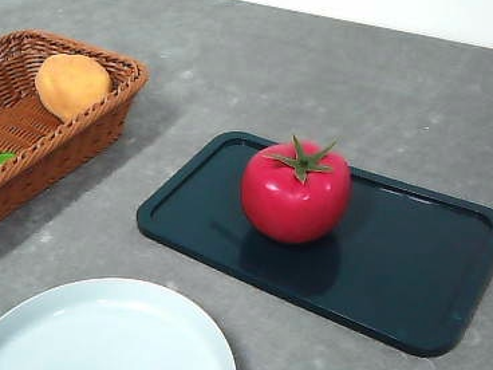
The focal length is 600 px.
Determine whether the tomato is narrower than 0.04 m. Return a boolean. false
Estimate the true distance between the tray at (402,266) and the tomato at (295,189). The tomato lies at a distance from the tray of about 0.102 m.
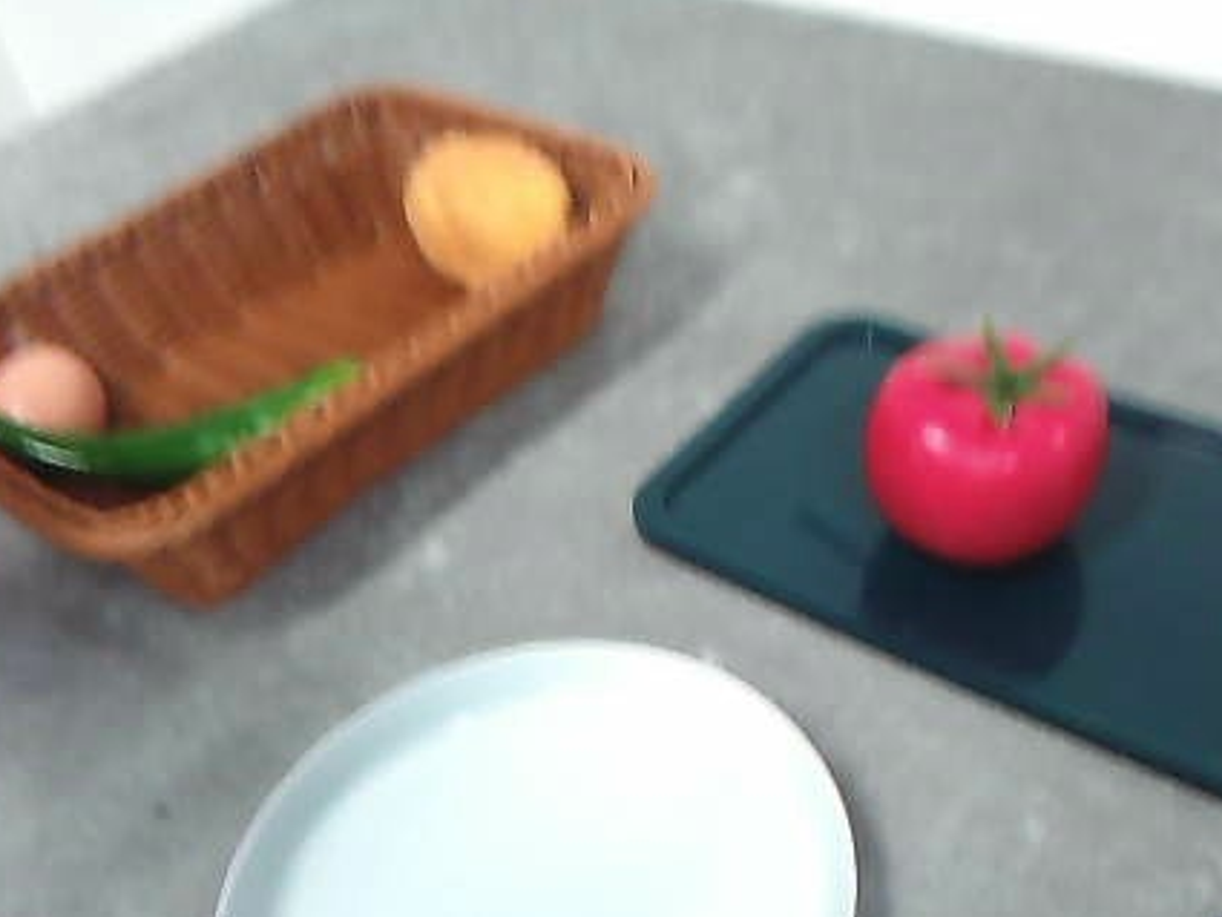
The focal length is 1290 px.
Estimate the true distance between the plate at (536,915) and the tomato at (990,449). The tomato lies at a distance from the plate of about 0.206 m.
